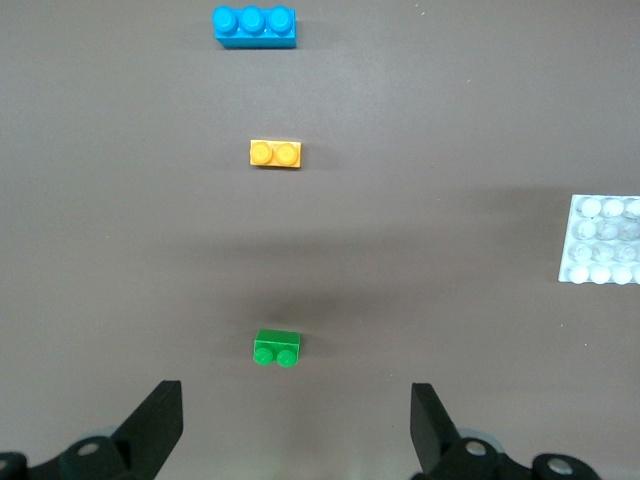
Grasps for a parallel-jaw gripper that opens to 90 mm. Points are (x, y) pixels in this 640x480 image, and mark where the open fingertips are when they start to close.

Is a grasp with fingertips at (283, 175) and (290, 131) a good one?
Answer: Yes

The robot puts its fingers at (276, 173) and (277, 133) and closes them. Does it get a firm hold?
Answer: Yes

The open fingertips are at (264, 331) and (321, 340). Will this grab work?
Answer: No

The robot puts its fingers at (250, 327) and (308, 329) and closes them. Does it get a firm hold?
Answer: No

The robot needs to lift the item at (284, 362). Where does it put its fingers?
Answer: [[249, 354], [306, 332]]

